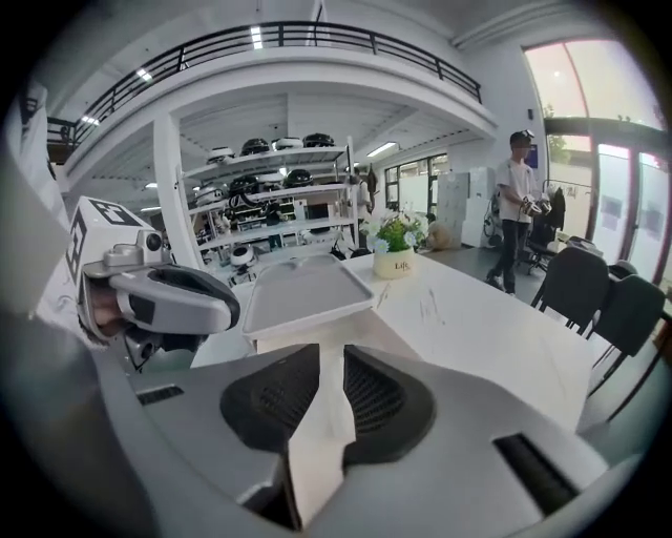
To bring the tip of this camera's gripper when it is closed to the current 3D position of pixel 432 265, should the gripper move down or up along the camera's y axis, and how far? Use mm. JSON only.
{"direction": "up", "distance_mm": 59}

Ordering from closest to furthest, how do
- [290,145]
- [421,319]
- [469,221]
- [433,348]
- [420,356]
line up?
[420,356] < [433,348] < [421,319] < [290,145] < [469,221]

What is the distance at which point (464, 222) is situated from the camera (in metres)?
2.90

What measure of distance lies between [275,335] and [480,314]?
0.37 metres

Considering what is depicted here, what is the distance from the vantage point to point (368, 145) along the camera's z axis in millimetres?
3573

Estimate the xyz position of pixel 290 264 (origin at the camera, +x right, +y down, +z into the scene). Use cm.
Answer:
(-11.5, -0.8, 39.9)

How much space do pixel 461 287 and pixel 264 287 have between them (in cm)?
46.0

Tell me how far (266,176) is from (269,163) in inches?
14.70

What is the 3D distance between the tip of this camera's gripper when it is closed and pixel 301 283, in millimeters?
206

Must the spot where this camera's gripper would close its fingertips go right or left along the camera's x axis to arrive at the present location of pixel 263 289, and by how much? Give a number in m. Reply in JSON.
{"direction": "left", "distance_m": 0.135}

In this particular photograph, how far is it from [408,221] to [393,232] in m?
0.06

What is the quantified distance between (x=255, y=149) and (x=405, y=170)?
5.21 metres

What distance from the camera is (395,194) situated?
5115 millimetres

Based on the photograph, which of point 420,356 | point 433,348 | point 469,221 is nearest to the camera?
point 420,356

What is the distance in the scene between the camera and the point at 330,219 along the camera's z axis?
2.18m

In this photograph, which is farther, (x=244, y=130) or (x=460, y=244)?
(x=460, y=244)

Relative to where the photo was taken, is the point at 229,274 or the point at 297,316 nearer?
the point at 297,316

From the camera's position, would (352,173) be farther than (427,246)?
No

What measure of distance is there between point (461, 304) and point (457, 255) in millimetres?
3200

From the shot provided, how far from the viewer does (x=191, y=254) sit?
1.44 meters

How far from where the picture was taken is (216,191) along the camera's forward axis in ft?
4.75

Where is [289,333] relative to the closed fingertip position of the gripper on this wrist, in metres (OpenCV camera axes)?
(-0.051, 0.032, 0.084)

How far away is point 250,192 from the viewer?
1.56m

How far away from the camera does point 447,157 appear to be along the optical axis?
3.11 meters

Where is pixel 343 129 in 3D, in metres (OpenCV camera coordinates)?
(0.199, -3.042, 2.861)

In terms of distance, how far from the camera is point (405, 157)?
4.36m

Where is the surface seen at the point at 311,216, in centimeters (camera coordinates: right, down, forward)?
(-39.4, -84.2, 257.0)
